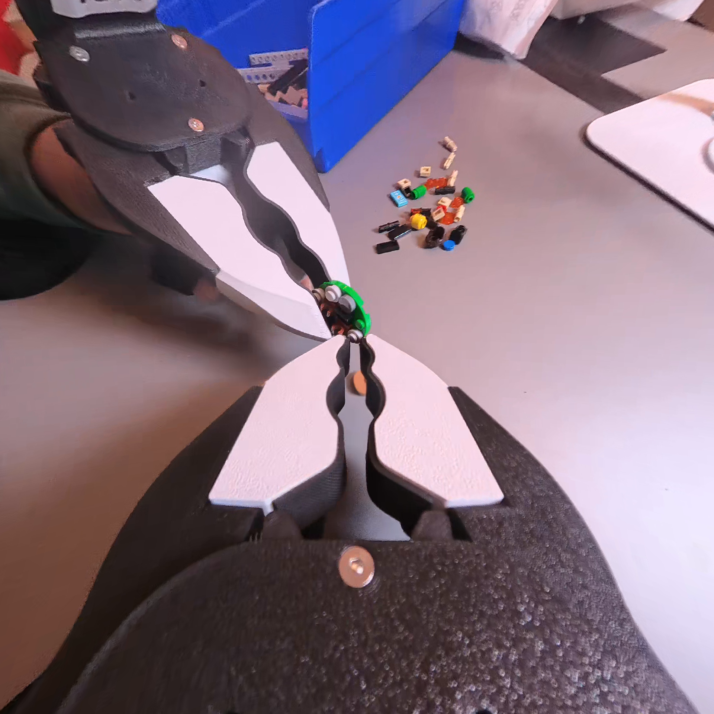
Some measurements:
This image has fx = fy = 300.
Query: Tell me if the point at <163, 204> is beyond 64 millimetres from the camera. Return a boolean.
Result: true
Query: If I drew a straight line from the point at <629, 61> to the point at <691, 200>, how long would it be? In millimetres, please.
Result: 224
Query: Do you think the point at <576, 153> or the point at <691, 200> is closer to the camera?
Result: point at <691, 200>
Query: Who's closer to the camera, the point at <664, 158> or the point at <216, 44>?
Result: point at <664, 158>
